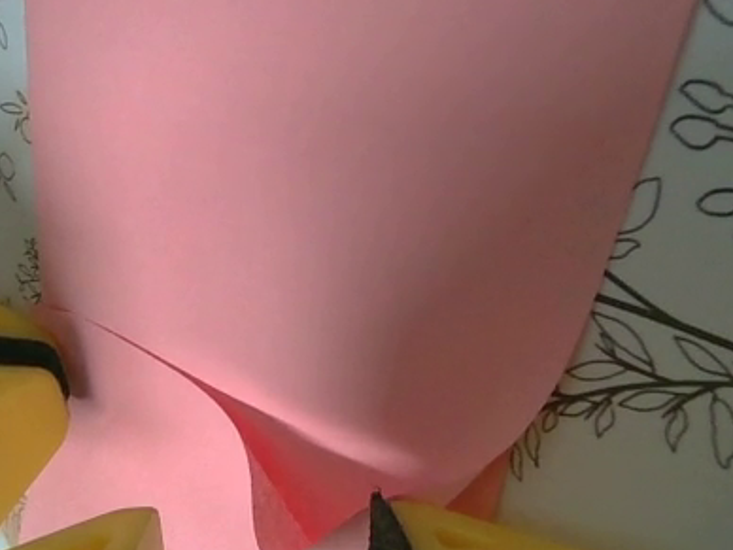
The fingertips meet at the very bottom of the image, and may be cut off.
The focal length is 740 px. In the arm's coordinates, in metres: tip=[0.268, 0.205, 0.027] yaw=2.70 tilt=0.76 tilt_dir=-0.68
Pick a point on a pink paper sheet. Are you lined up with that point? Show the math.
Pink paper sheet: pixel (356, 48)
Where the gripper would land if it went straight down: (345, 485)
Offset right in the image: about 0.002 m
Offset up in the image: about 0.059 m
Image right, in the arm's axes = (cos(yaw), sin(yaw)) = (cos(2.70), sin(2.70)) = (-0.904, 0.427)
Image up, in the arm's axes = (-sin(yaw), cos(yaw)) = (-0.427, -0.904)
Move = offset right * image right + offset up * image up = 0.002 * (-0.904, 0.427) + 0.059 * (-0.427, -0.904) = (-0.027, -0.052) m
Goal = tip + move = (0.268, 0.205) + (-0.027, -0.052) = (0.241, 0.153) m
Distance to move = sqrt((-0.027)^2 + (-0.052)^2) = 0.059 m
Lined up (within 0.02 m)? 0.059 >= 0.02, so no
